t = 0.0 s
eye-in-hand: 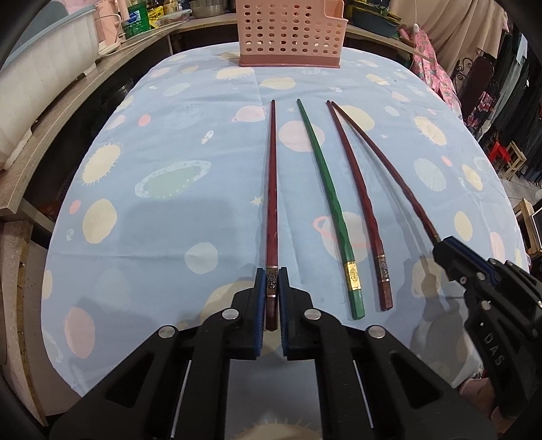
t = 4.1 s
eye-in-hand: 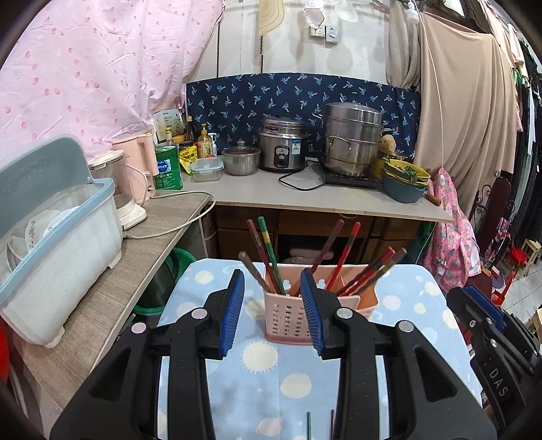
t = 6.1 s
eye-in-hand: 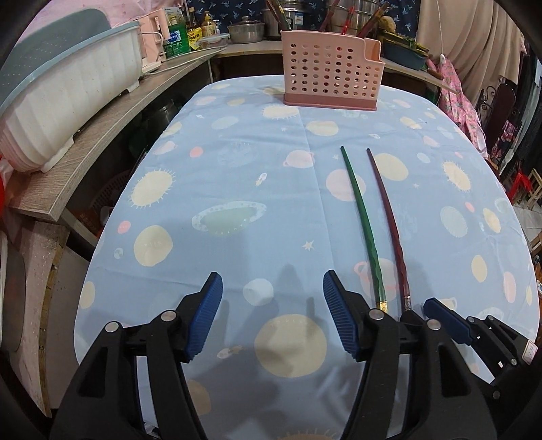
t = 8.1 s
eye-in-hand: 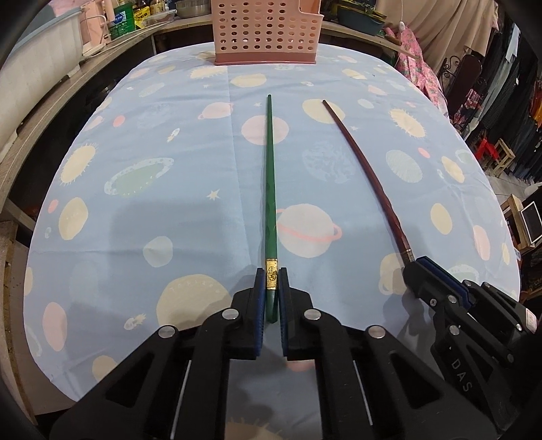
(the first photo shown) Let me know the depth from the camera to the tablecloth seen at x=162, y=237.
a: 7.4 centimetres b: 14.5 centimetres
b: 14.5 centimetres
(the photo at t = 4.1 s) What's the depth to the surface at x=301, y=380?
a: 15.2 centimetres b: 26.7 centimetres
b: 26.7 centimetres
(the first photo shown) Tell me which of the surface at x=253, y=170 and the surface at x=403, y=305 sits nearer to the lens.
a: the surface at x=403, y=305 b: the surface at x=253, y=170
a: the surface at x=403, y=305
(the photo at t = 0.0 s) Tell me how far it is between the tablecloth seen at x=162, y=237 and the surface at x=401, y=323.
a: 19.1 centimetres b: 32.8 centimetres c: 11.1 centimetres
a: 19.1 centimetres
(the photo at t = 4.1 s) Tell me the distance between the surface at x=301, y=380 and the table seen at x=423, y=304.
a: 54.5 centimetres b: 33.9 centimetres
b: 33.9 centimetres
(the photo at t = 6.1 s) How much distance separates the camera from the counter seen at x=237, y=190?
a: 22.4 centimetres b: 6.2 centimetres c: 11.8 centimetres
a: 22.4 centimetres
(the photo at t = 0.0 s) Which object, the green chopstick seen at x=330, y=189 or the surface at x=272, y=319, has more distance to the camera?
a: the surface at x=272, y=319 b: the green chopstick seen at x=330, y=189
b: the green chopstick seen at x=330, y=189
